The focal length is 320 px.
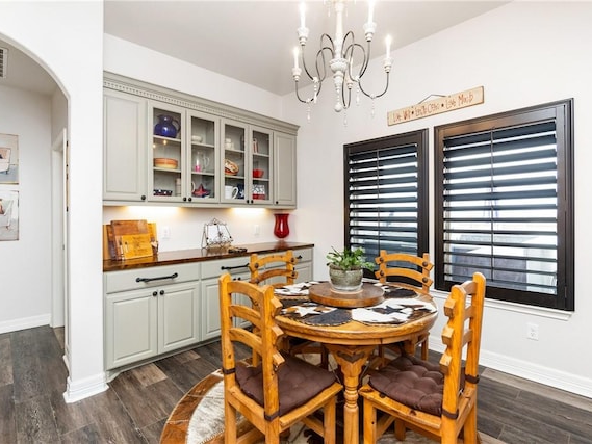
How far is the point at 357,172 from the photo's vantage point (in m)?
3.56

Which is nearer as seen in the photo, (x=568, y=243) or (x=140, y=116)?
(x=568, y=243)

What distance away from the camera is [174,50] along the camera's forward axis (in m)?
3.32

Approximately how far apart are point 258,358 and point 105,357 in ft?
4.13

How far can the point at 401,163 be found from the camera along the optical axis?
10.5 feet

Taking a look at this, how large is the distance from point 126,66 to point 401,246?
321 centimetres

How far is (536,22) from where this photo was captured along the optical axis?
241 centimetres

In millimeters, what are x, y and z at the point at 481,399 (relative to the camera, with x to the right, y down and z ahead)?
(1306, 1253, 2221)

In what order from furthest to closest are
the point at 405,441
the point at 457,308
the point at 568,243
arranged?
the point at 568,243, the point at 405,441, the point at 457,308

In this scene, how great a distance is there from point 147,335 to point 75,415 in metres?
0.69

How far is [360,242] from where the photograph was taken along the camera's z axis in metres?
3.56

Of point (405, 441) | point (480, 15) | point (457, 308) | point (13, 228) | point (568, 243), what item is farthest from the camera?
point (13, 228)

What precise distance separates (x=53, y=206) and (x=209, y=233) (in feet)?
6.06

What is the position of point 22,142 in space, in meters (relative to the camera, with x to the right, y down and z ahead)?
(-3.10, -0.90, 3.75)

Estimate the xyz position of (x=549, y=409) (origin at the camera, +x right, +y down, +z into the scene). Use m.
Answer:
(1.70, 1.25, 2.09)

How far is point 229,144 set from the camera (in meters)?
3.68

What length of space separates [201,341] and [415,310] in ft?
7.11

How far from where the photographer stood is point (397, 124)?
3.23 meters

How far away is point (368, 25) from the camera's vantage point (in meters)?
1.65

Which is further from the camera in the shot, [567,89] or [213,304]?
[213,304]

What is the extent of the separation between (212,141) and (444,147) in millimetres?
2341

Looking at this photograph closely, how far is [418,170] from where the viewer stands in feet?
10.0

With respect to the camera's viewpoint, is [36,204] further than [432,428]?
Yes
